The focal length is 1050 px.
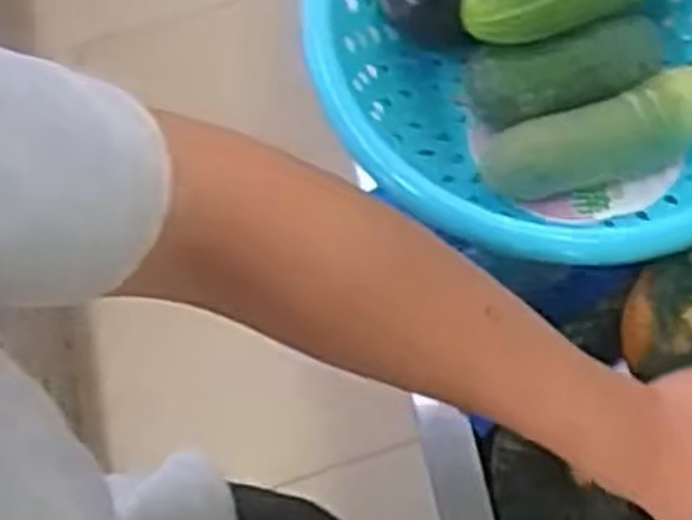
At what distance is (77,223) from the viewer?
37.7 centimetres

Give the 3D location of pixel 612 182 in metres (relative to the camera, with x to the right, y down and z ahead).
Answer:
(0.173, -0.049, 0.671)

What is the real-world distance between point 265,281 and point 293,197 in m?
0.034

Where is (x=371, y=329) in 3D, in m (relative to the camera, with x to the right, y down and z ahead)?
(0.013, 0.029, 0.458)

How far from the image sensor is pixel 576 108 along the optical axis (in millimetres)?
657

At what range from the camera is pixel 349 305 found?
45.1 cm

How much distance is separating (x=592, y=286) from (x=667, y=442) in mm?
187

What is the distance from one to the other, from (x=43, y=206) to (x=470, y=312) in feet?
0.600

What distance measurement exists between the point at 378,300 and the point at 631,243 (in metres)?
0.170

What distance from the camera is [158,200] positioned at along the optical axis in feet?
1.302

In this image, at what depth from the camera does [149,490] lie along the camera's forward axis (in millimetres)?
597

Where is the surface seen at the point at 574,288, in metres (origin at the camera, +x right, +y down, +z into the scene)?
(0.154, 0.021, 0.702)

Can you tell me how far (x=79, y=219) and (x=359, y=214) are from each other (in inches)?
4.69

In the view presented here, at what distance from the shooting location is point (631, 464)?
52.6cm

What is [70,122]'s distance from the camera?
386 mm

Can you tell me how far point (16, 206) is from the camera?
1.190ft

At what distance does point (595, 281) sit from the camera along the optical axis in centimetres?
69.6
